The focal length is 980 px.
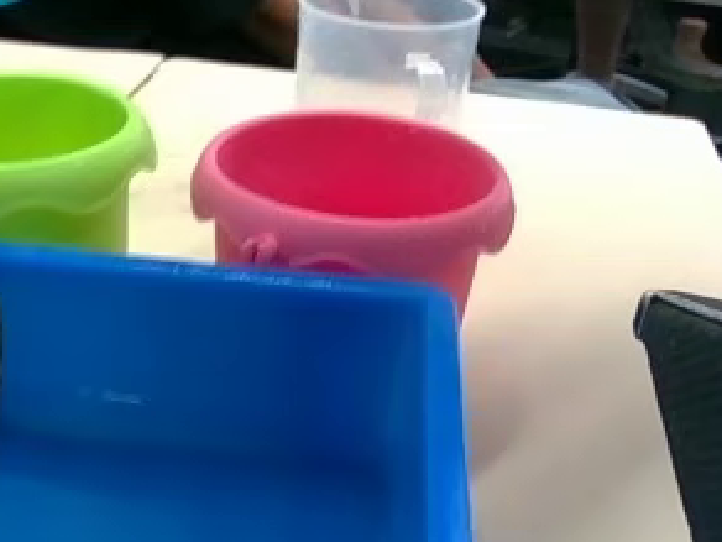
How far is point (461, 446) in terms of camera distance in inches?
9.71

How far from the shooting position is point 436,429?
252mm

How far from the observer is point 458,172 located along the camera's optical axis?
1.367ft

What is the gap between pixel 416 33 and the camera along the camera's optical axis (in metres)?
0.479

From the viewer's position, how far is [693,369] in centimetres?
9.3

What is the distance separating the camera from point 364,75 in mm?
494

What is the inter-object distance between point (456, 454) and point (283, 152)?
0.701 ft

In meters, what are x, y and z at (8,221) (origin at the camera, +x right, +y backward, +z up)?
(-0.128, -0.348, 0.018)

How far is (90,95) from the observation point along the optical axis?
0.430 metres

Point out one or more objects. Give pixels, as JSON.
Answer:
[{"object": "clear cup", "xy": [389, 48]}]

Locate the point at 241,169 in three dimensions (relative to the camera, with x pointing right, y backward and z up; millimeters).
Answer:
(-50, -403, 41)

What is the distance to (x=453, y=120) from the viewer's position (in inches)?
20.64
